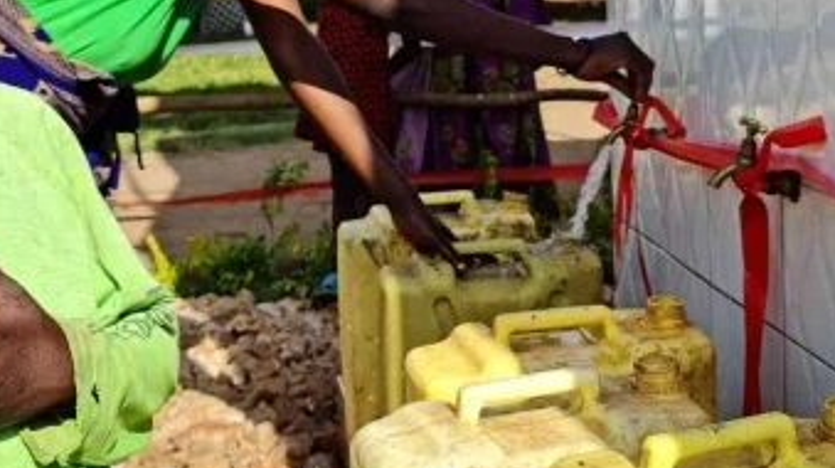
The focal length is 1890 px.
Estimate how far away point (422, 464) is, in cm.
162.8
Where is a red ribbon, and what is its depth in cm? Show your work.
Position in the image: (762, 250)
Edge pixels: (745, 415), (782, 126)
Size in the image = sqrt((782 - 745)^2 + (415 - 126)^2) = 291 px
Physical size: about 30.0 cm
Depth = focal length * physical size / size in the image = 1890 * 30.0 / 291 = 194.8 cm
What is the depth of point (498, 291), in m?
2.197
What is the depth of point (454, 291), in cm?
218.6
